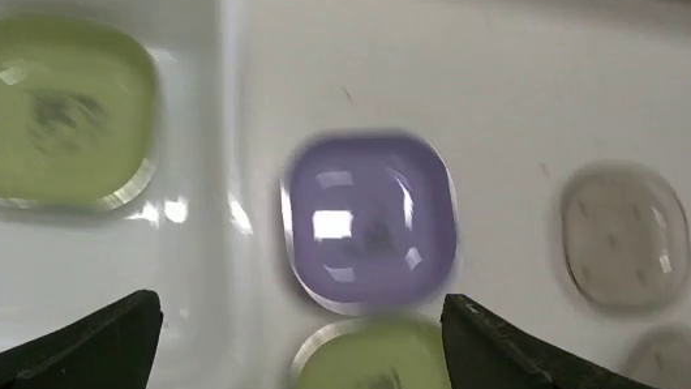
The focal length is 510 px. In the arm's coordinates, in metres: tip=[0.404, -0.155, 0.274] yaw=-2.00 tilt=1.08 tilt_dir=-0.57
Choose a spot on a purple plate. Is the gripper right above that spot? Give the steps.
Purple plate: at (368, 201)
Where the gripper would land: (225, 325)
Gap right in the image ≈ 0.117 m
Gap up in the image ≈ 0.105 m
Image right, in the arm's axes = (cos(yaw), sin(yaw)) = (cos(-2.00), sin(-2.00)) = (-0.416, -0.909)
Image up, in the arm's axes = (-sin(yaw), cos(yaw)) = (0.909, -0.416)
Move = gap right × image right + gap up × image up = 0.117 × (-0.416, -0.909) + 0.105 × (0.909, -0.416) = (0.047, -0.150) m
New position = tip + move = (0.404, -0.155) + (0.047, -0.150) = (0.451, -0.305) m
Length of the move = √(0.047² + (-0.150)²) = 0.157 m
Lined up (within 0.02 m)? 0.157 ≥ 0.02, so no
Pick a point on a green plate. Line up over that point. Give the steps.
Green plate: at (48, 105)
Where the gripper would land: (225, 325)
Gap right in the image ≈ -0.138 m
Gap up in the image ≈ 0.159 m
Image right, in the arm's axes = (cos(yaw), sin(yaw)) = (cos(-2.00), sin(-2.00)) = (-0.416, -0.909)
Image up, in the arm's axes = (-sin(yaw), cos(yaw)) = (0.909, -0.416)
Move = gap right × image right + gap up × image up = -0.138 × (-0.416, -0.909) + 0.159 × (0.909, -0.416) = (0.202, 0.059) m
New position = tip + move = (0.404, -0.155) + (0.202, 0.059) = (0.606, -0.096) m
Length of the move = √(0.202² + 0.059²) = 0.210 m
Lined up to begin with (within 0.02 m)? 0.210 ≥ 0.02, so no
